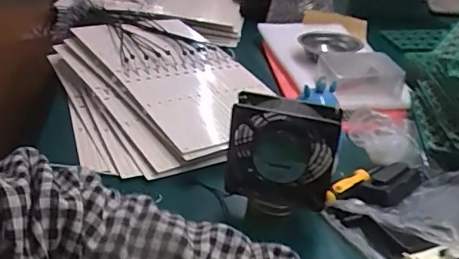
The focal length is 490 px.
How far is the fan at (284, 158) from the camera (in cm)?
56.6
